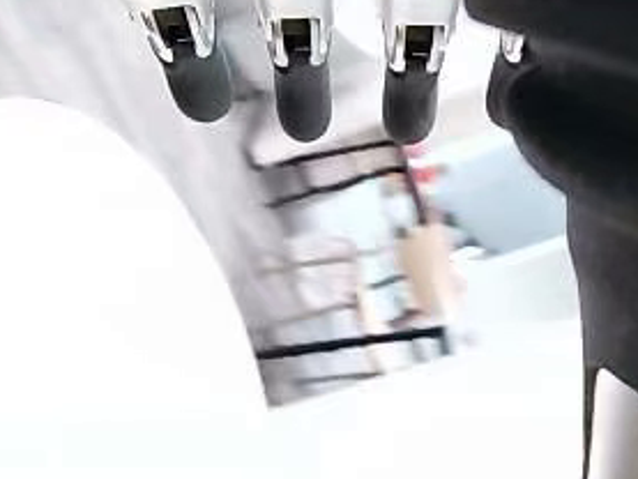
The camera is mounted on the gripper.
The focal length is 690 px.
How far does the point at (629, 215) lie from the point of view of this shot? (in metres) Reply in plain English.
The distance between the lens and the point at (629, 215) is 0.064 metres.
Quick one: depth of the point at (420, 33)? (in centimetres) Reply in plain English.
The distance from the camera to the point at (420, 33) is 17.0 centimetres.
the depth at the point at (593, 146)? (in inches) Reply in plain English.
Looking through the camera, the point at (593, 146) is about 2.6 inches away.
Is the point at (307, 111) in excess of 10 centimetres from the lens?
Yes.
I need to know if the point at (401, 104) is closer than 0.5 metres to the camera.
Yes.
